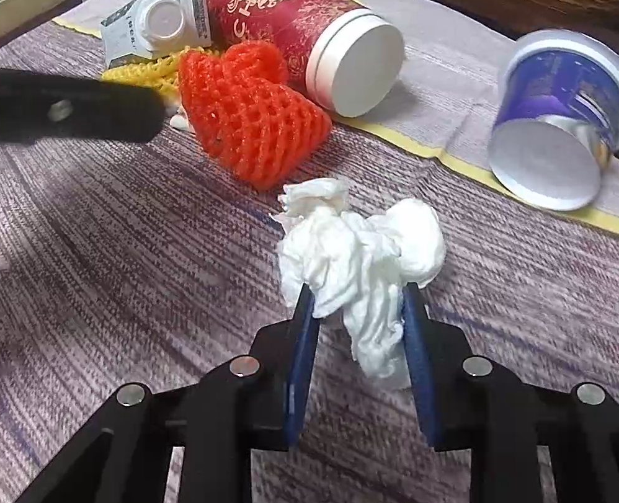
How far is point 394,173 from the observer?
0.195 meters

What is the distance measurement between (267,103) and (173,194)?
0.073 meters

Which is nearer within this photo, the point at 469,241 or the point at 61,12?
the point at 469,241

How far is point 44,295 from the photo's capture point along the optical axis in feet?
0.508

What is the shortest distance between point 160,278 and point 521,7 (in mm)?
571

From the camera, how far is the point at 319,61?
0.585ft

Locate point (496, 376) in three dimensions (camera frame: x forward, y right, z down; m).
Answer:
(0.074, 0.040, 0.029)

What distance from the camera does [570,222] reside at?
0.554ft

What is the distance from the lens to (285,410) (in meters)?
0.075

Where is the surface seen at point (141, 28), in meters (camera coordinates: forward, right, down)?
(0.180, -0.103, -0.124)

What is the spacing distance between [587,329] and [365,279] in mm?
109

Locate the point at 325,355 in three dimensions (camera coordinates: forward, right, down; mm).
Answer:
(140, 5, 39)

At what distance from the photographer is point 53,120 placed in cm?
7.9

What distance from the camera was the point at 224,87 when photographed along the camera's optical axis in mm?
148

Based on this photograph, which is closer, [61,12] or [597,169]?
[597,169]

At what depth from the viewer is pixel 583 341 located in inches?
5.15

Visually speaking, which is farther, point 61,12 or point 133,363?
point 61,12

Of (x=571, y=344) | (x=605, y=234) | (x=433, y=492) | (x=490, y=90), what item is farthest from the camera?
(x=490, y=90)

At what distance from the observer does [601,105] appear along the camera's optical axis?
129 mm

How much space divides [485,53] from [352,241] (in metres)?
0.273

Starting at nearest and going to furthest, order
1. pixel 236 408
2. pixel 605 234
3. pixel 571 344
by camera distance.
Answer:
1. pixel 236 408
2. pixel 571 344
3. pixel 605 234

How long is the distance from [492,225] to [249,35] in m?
0.179

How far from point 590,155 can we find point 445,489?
5.80 inches
